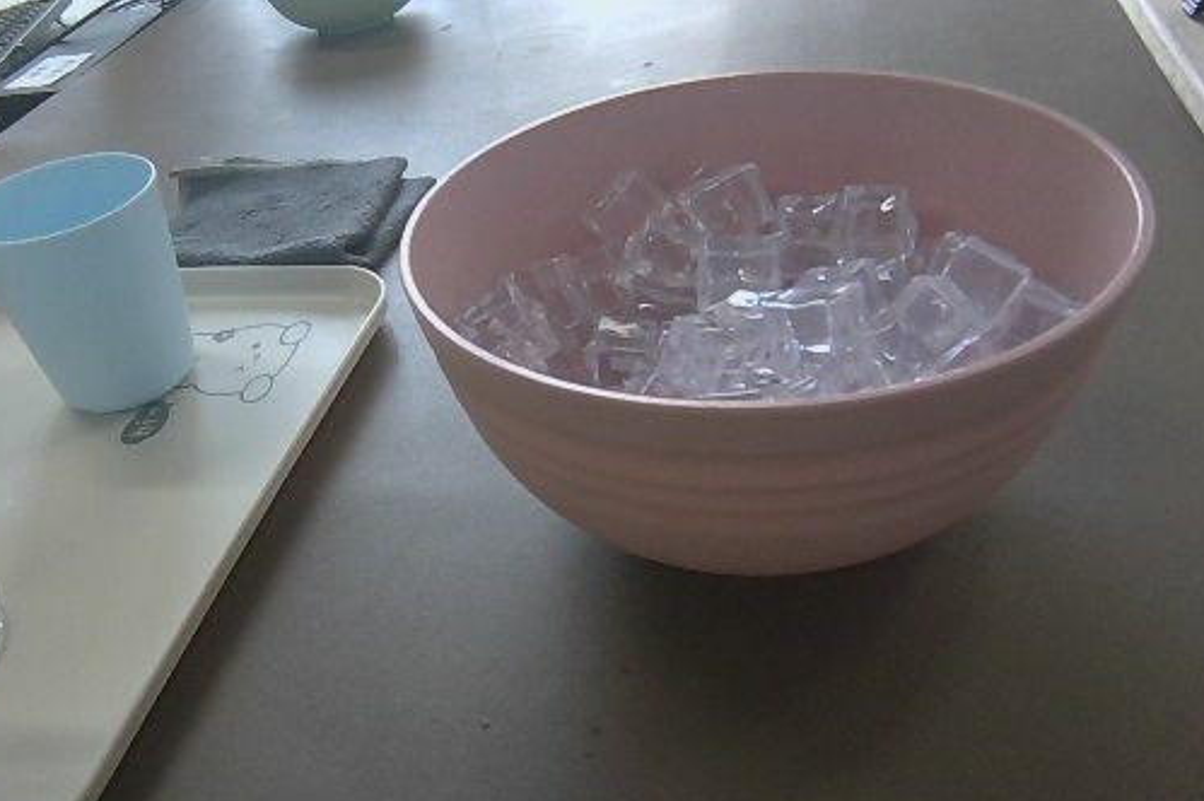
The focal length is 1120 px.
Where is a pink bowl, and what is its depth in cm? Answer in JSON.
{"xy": [732, 488], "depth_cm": 23.6}
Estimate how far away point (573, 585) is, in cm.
31.7
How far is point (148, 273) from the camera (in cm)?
39.3
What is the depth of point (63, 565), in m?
0.352
